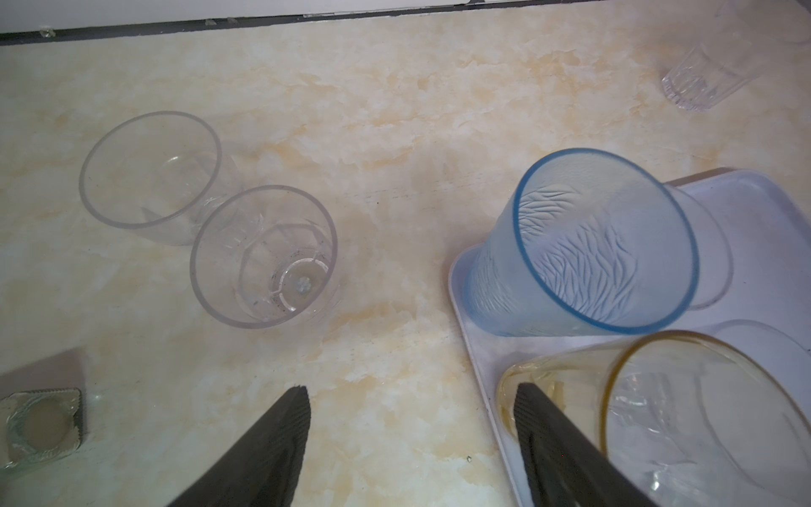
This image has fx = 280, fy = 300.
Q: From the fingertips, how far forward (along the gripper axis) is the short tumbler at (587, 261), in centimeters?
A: Looks like 9.7 centimeters.
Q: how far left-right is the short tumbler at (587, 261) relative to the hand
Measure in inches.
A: Should be 4.6 inches right.
